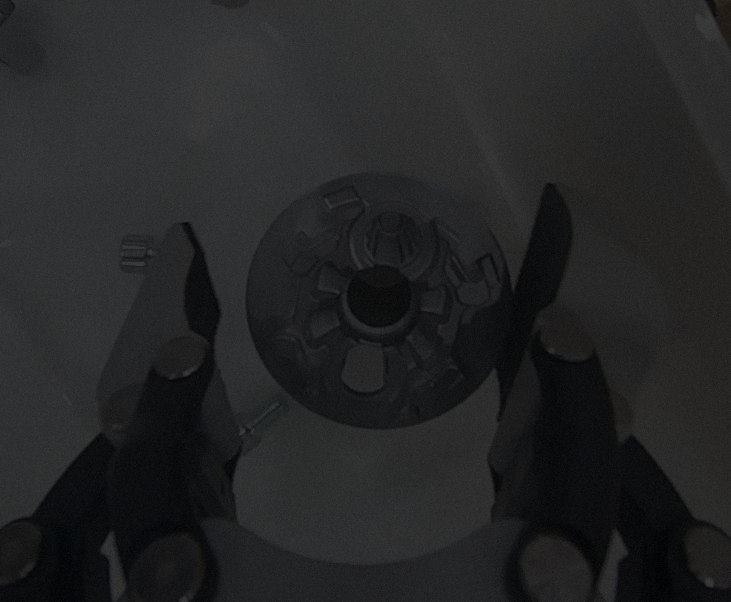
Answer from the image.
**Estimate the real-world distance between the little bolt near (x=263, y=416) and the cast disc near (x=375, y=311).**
100 millimetres

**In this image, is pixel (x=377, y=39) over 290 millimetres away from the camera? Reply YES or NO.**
NO

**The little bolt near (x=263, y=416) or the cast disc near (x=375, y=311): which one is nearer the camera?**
The cast disc

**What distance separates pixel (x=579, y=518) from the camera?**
69 millimetres

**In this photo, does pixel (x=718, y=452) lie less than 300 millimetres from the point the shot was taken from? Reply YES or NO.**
YES

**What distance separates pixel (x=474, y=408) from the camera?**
196 millimetres

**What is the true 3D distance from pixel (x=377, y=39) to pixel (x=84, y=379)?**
157 millimetres

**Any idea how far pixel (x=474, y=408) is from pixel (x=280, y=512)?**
81 millimetres

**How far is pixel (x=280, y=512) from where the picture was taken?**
211 millimetres

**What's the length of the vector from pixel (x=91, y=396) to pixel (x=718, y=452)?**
225 millimetres

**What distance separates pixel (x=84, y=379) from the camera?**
197 millimetres

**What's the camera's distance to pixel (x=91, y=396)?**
199 millimetres

